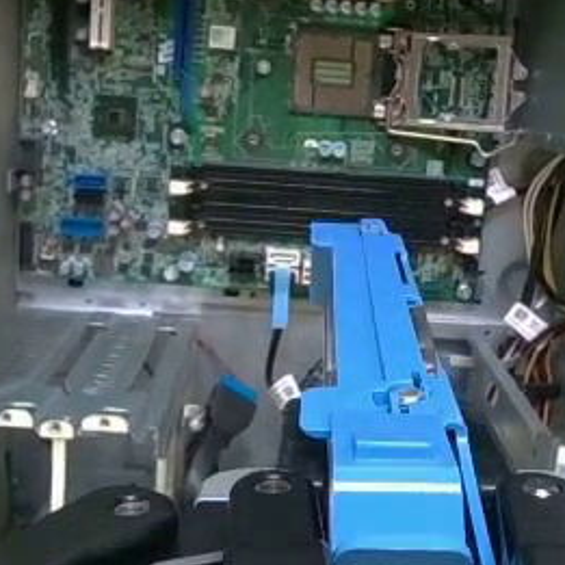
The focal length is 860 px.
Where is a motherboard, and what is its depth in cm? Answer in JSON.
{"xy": [232, 1], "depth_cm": 43.3}
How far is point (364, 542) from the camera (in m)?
0.113
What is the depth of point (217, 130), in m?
0.443
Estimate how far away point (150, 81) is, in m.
0.438
